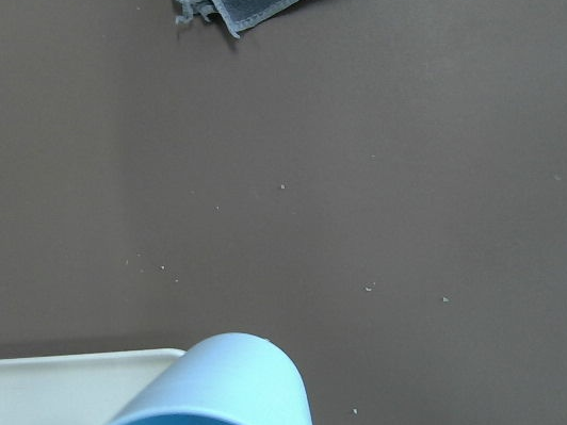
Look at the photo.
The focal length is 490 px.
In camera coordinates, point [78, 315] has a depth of 0.33 metres.
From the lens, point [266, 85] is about 0.32 metres away.
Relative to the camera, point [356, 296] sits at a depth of 0.31 metres.
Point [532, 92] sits 0.30 metres from the camera.
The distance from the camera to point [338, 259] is 0.31 metres.
